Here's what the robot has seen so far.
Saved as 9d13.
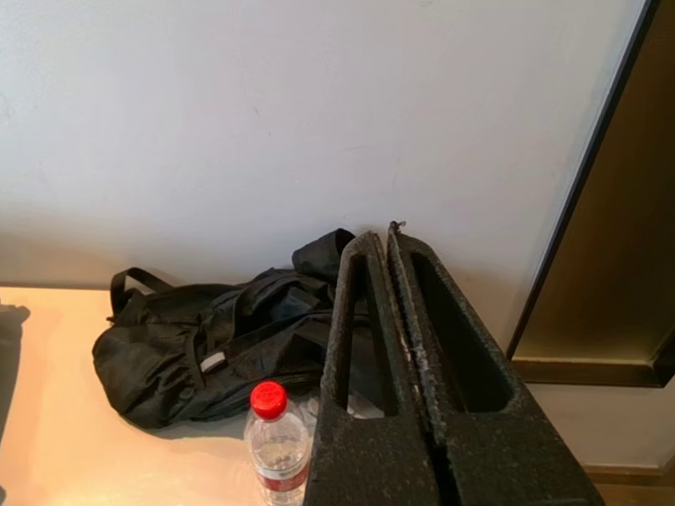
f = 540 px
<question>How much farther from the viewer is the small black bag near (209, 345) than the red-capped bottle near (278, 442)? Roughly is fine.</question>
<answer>The small black bag near (209, 345) is farther by 0.17 m.</answer>
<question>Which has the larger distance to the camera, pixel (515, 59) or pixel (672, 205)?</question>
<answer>Probably pixel (672, 205).</answer>
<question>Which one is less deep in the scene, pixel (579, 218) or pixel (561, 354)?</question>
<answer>Pixel (579, 218) is nearer the lens.</answer>
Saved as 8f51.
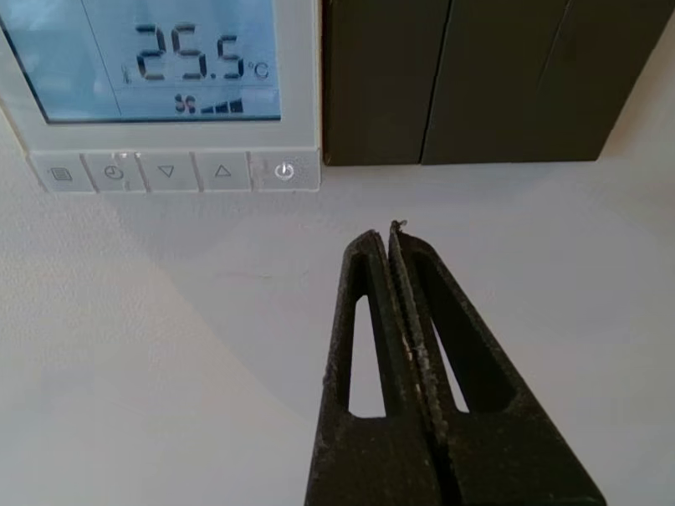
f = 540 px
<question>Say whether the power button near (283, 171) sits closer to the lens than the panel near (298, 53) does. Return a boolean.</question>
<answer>false</answer>
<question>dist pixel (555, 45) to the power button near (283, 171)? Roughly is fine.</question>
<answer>approx 0.08 m</answer>
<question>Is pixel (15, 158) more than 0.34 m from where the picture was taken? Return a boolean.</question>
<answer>false</answer>
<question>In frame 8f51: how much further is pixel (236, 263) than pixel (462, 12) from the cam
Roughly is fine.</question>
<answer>0.09 m more distance.</answer>
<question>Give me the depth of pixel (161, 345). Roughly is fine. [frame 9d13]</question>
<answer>Its depth is about 0.68 m.</answer>
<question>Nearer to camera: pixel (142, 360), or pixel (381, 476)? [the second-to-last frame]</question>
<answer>Looks like pixel (381, 476).</answer>
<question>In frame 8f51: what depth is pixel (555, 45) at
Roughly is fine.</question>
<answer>I'd say 0.14 m.</answer>
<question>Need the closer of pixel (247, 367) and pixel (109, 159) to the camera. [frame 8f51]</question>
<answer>That would be pixel (109, 159).</answer>
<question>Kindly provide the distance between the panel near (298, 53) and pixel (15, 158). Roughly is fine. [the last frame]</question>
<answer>0.11 m</answer>
